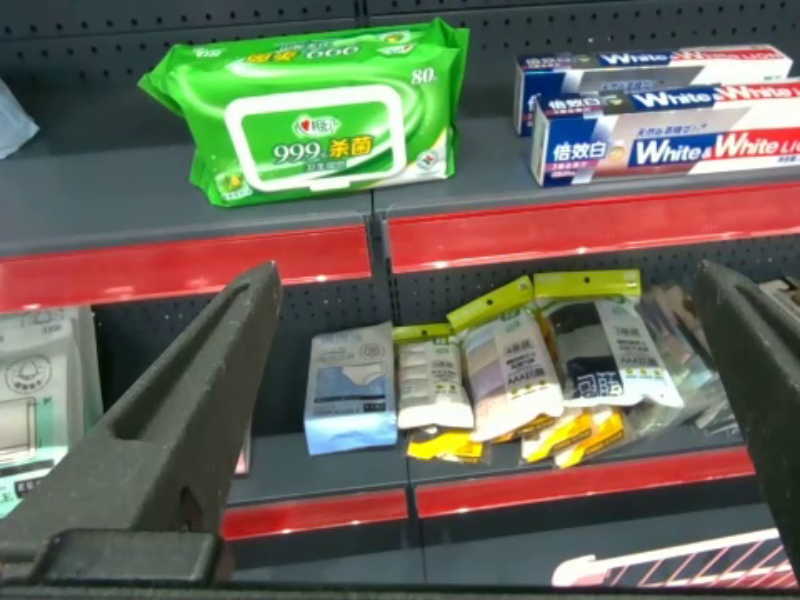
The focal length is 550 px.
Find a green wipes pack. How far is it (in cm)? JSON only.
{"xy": [315, 109], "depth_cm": 36.8}
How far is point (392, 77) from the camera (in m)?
0.369
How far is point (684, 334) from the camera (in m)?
0.933
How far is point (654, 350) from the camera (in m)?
0.839
